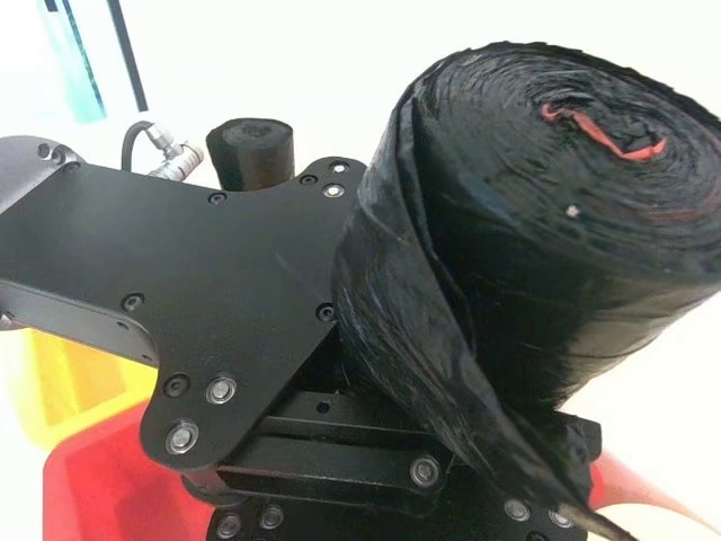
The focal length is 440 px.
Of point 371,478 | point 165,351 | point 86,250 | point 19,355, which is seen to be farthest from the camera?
point 19,355

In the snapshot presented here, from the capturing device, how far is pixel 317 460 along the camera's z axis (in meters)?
0.07

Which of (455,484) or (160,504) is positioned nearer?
(455,484)

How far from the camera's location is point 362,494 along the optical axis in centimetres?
7.5

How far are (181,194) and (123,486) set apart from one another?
8.70 inches

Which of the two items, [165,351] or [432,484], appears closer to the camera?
[432,484]

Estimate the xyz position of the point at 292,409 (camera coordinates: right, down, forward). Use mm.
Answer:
(-14, 27, 87)

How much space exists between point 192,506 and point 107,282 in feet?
0.70

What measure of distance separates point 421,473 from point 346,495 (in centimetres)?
1.4

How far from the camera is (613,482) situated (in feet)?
0.75

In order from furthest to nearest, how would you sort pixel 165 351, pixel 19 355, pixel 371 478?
pixel 19 355 → pixel 165 351 → pixel 371 478

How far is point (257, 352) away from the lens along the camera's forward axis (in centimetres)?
10.0

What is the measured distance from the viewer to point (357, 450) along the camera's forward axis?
0.244ft

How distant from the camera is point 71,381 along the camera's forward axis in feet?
1.03

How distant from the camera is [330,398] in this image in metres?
0.08

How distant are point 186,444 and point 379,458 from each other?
3.5cm

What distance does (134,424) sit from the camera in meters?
0.24

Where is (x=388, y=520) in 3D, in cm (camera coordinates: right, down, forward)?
(0.5, 4.8, 8.4)

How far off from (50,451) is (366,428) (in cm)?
23.5

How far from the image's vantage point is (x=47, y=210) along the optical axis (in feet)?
0.43

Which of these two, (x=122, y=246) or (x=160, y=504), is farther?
(x=160, y=504)

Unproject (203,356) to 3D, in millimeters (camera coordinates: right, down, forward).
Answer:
(-35, 19, 97)

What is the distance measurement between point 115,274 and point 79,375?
26.3cm
